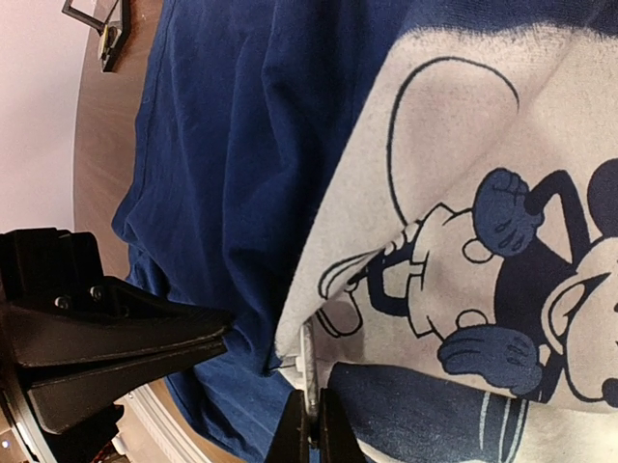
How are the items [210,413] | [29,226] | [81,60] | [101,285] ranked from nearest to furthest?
[101,285] → [210,413] → [81,60] → [29,226]

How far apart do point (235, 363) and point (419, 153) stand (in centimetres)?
17.8

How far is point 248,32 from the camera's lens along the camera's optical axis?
149 mm

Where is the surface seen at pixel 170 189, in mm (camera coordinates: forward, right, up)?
(214, -101, 28)

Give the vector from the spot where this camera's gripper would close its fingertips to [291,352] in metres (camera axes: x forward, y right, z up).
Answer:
(0.011, -0.009, 0.014)

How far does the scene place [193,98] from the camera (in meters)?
0.186

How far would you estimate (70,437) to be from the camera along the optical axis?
8.4 cm

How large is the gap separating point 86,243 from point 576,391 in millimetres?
198

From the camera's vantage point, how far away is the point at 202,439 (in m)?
0.264

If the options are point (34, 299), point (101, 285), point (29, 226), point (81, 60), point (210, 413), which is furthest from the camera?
point (29, 226)

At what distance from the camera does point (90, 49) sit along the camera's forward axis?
374mm

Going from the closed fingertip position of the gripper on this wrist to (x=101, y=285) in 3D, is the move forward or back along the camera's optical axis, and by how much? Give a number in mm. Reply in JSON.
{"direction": "forward", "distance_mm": 27}

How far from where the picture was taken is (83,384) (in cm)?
7.6

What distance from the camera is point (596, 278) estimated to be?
65 millimetres

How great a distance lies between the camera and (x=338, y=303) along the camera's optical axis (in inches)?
4.37

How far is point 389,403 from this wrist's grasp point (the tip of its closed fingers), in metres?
0.028

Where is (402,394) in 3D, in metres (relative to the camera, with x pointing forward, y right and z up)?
(0.100, 0.030, -0.057)

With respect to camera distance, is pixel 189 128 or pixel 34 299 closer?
pixel 34 299

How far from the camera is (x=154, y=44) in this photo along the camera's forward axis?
22.0 cm

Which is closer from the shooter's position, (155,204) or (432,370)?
(432,370)

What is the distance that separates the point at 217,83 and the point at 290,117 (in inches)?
3.57

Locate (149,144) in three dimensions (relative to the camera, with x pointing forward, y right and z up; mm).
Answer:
(233, -131, 67)

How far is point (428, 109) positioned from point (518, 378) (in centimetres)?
8.0

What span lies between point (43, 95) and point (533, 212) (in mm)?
632

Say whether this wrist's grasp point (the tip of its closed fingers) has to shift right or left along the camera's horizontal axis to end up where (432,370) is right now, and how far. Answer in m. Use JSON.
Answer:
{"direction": "right", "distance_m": 0.036}

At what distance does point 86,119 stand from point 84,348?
1.470 feet

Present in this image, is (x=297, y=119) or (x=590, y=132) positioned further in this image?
(x=297, y=119)
